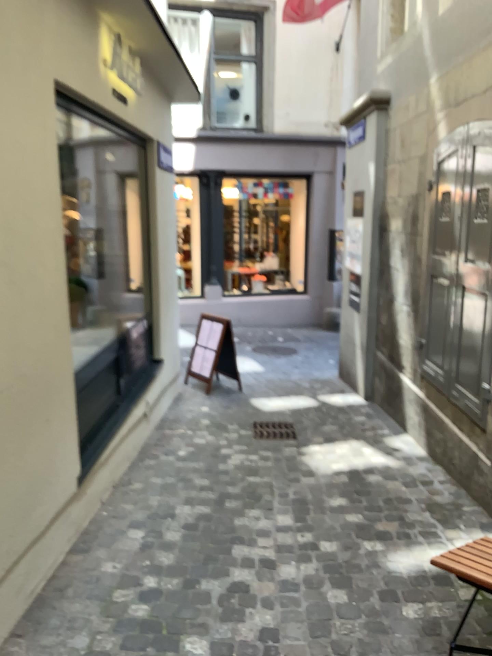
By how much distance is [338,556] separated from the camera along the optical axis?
2686 millimetres

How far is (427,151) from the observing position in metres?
3.95

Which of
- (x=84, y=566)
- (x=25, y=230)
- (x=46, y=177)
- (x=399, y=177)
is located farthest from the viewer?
(x=399, y=177)

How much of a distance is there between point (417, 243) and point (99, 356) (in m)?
2.45

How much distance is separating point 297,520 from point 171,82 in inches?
139

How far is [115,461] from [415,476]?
195 centimetres

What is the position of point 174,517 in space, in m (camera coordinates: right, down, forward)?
(-0.40, 1.06, 3.06)

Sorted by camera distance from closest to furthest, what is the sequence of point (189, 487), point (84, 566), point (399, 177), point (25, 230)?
point (25, 230), point (84, 566), point (189, 487), point (399, 177)

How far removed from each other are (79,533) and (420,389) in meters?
2.54

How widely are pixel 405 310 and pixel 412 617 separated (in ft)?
8.83

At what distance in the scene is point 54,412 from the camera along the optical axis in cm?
244

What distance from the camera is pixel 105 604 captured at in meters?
2.27

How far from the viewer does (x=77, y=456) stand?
2.76 m

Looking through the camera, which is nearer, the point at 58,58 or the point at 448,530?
the point at 58,58

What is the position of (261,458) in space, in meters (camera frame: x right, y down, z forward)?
(0.11, 0.97, 4.04)

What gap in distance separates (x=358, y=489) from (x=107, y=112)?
8.97 ft

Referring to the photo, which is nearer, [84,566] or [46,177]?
[46,177]

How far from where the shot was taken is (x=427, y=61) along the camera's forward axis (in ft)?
13.1

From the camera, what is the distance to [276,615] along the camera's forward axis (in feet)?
7.36

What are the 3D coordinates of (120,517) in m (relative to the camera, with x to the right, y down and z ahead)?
(-0.69, 1.05, 3.03)

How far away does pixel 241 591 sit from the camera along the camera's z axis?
2.40 meters

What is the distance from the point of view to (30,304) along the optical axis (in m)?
2.23

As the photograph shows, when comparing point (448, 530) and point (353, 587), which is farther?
point (448, 530)
